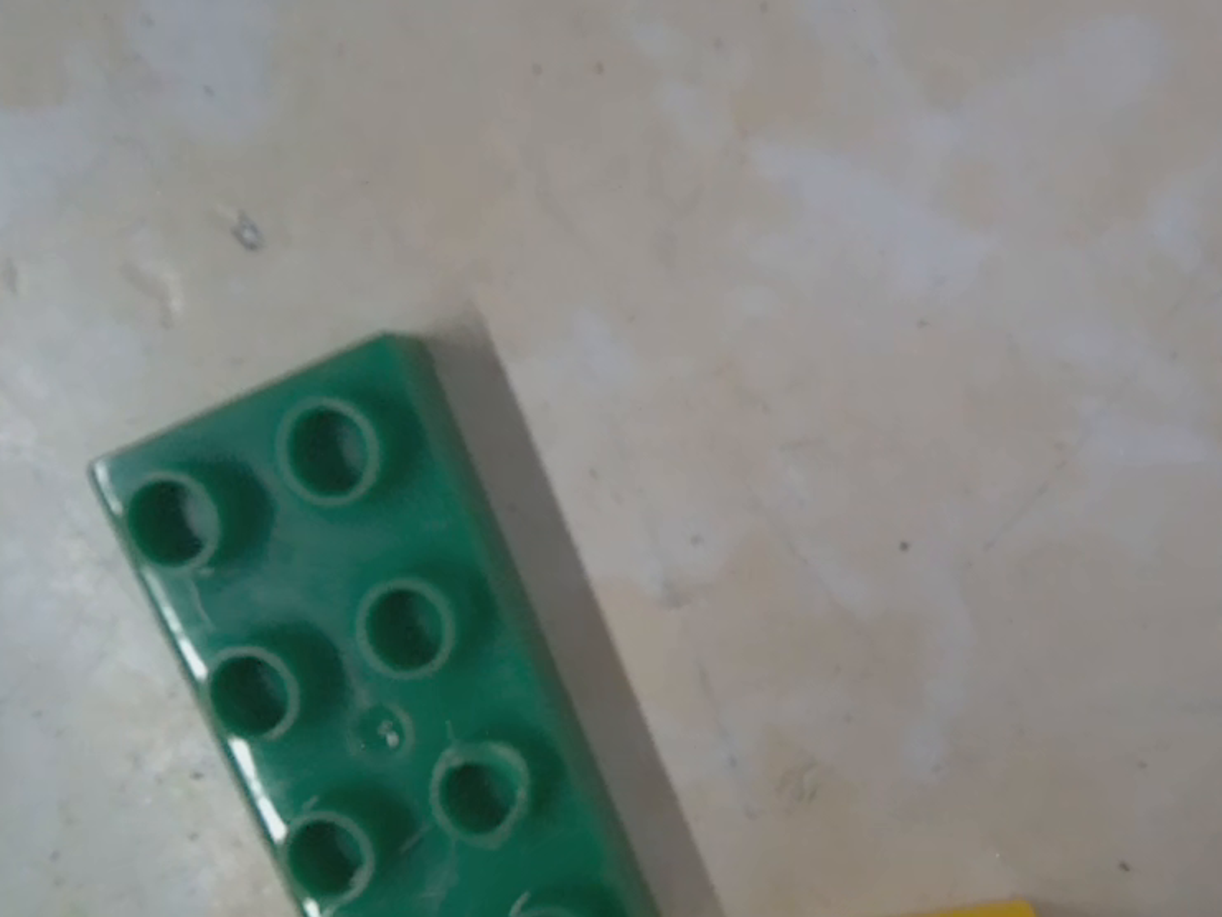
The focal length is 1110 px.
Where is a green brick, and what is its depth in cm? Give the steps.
Pixel: (305, 523)
Edges: (235, 776), (541, 644)
Span in the image = √((541 - 235)² + (776 - 644)²) = 333 px
Actual span ≈ 3.2 cm
Distance = focal length × actual span / span in the image = 1110 × 3.2 / 333 = 10.7 cm
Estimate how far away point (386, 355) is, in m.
0.101
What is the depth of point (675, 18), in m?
0.103
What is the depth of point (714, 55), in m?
0.104
